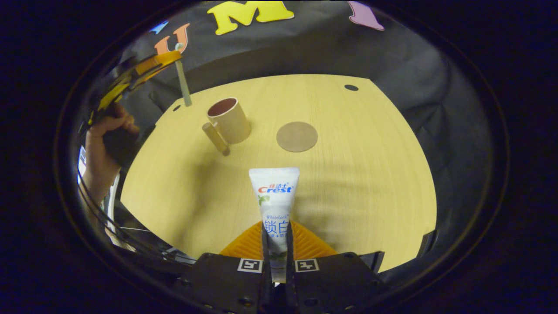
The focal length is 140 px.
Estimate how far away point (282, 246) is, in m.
0.106
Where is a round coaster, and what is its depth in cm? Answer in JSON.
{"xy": [297, 133], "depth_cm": 29.1}
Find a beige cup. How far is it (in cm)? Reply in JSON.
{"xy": [229, 124], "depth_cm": 25.2}
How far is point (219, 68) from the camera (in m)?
0.452
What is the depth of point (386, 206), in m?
0.183
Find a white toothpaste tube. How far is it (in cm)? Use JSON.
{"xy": [273, 180], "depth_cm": 12.9}
